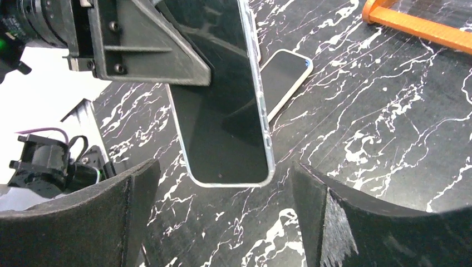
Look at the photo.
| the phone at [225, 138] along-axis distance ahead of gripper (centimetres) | 3.3 |
